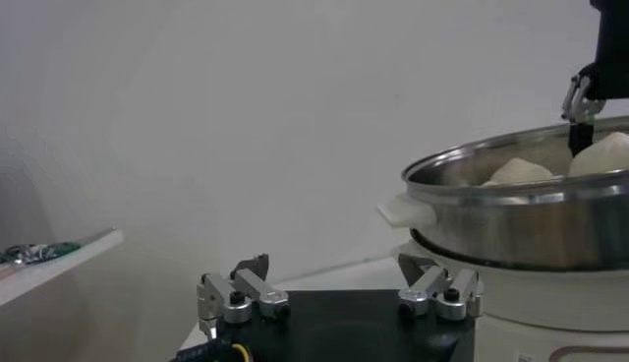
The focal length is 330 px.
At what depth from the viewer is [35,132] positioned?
719mm

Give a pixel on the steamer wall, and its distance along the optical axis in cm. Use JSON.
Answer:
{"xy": [521, 211], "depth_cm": 25.1}

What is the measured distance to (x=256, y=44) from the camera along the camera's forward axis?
0.653 m

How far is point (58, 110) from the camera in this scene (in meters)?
0.707

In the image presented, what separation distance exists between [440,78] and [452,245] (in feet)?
1.443

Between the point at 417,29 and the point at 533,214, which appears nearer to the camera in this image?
the point at 533,214

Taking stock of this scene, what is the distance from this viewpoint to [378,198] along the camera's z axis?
2.265ft

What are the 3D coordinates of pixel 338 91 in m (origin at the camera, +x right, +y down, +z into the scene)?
(0.049, -0.191, 0.657)

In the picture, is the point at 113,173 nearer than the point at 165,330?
Yes

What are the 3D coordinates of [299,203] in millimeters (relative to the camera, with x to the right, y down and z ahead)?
(-33, 36, 704)

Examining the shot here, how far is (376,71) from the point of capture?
64.5cm

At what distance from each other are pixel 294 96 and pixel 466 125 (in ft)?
1.156

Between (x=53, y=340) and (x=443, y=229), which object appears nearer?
(x=443, y=229)

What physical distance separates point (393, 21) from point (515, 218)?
0.508 metres

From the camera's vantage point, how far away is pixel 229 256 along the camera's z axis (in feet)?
2.422

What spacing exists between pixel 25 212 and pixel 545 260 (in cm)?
99.8

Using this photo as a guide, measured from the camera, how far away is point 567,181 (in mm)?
233

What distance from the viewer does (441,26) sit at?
622 millimetres
